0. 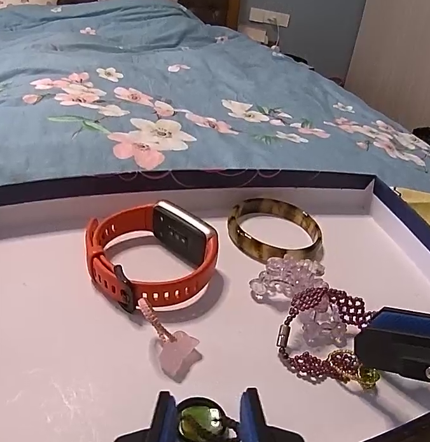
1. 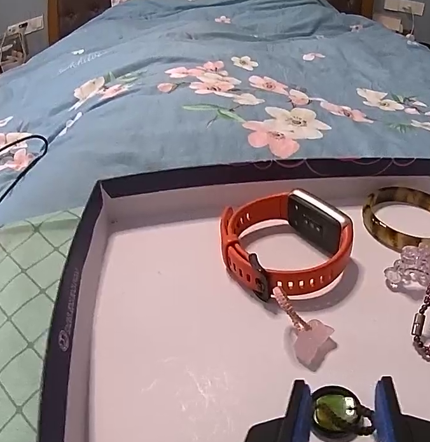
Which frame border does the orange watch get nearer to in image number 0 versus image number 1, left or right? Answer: left
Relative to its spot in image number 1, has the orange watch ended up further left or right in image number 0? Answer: left
